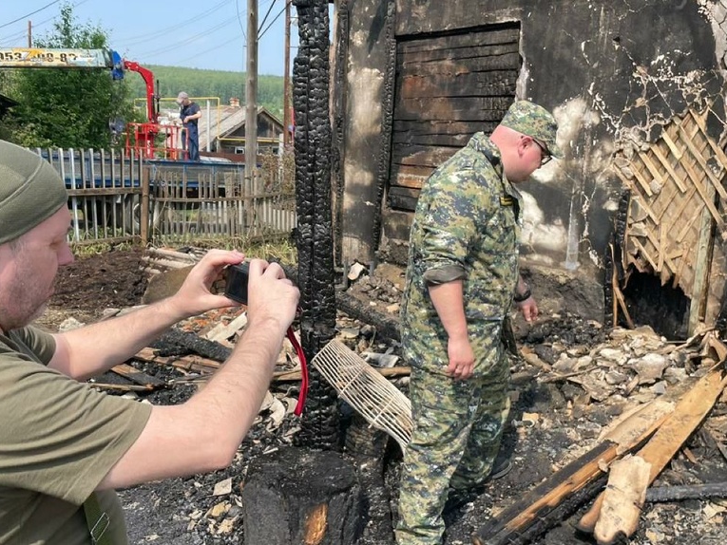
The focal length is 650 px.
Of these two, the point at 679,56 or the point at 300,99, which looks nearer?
the point at 300,99

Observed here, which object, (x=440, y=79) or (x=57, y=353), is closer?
(x=57, y=353)

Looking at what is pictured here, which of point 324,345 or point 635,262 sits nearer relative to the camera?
point 324,345

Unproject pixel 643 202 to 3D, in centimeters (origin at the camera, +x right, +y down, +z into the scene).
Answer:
(226, -57, 540)

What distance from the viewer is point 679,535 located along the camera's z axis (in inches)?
133

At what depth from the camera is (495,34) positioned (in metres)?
6.42

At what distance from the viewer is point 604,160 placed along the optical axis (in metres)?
5.62

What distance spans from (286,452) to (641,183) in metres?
3.73

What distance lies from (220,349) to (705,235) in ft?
12.9

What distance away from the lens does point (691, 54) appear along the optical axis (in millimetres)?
5048

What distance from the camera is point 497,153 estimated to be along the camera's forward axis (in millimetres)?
3207

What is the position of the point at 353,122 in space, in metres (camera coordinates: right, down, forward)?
(-0.14, -1.87, 8.09)

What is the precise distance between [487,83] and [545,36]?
72cm

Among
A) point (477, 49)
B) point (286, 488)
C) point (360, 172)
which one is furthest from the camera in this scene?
point (360, 172)

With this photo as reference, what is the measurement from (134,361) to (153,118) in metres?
13.4

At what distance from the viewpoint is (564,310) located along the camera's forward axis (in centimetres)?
600

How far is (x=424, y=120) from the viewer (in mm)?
7185

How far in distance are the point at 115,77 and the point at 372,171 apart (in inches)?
299

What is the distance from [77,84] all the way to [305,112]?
1767 cm

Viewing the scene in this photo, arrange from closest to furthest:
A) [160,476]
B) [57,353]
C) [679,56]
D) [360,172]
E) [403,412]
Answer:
[160,476] < [57,353] < [403,412] < [679,56] < [360,172]

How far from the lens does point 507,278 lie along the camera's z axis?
10.8ft

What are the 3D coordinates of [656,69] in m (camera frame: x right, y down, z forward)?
(2.30, -1.60, 5.26)

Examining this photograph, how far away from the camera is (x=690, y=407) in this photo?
432cm
